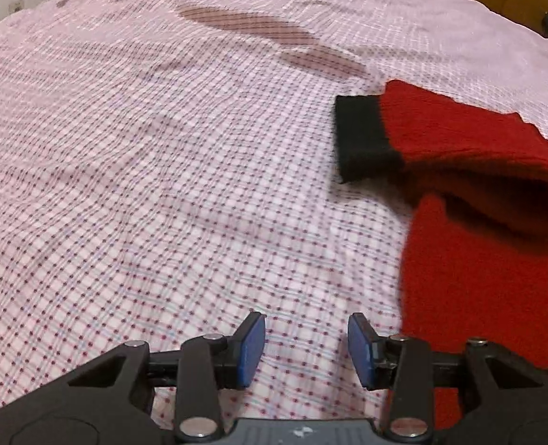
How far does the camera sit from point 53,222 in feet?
0.637

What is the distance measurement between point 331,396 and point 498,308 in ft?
0.431

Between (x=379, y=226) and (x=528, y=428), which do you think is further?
(x=379, y=226)

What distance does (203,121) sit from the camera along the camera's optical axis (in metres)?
0.284

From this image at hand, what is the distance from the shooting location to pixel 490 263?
0.722 feet

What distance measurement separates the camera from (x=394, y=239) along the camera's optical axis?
0.225m

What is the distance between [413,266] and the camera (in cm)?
20.7

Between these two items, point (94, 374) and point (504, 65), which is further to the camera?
point (504, 65)

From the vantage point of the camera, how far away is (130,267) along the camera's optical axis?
0.190 meters

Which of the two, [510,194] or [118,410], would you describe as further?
[510,194]

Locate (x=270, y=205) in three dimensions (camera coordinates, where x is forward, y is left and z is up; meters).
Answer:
(0.231, 0.003, 0.011)

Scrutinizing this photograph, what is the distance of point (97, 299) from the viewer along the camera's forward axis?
0.172m

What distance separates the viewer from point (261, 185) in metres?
0.243

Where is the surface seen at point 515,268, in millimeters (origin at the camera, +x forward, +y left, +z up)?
(221, -182, -33)

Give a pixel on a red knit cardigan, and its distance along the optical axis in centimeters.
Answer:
(520, 292), 20.7 centimeters

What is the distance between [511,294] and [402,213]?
10.0cm

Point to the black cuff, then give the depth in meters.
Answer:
(360, 140), 0.257 meters

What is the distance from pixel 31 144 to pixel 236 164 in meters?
0.176

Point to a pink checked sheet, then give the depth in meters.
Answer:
(139, 178), 0.236 meters

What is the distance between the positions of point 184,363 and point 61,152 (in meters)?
0.230
